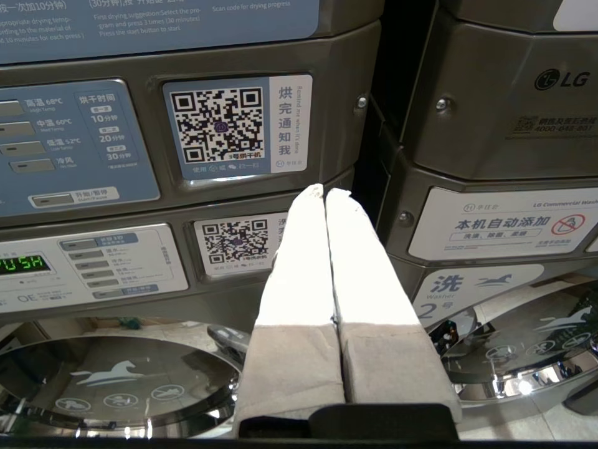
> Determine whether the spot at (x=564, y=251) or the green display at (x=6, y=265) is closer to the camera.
the green display at (x=6, y=265)
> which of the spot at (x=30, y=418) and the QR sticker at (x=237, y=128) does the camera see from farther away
the spot at (x=30, y=418)
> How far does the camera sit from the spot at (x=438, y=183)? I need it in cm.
38.7 centimetres
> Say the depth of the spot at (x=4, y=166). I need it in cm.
27.8 centimetres
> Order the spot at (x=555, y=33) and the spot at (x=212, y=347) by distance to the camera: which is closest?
the spot at (x=555, y=33)
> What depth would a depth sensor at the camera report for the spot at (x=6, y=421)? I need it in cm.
64.6 centimetres
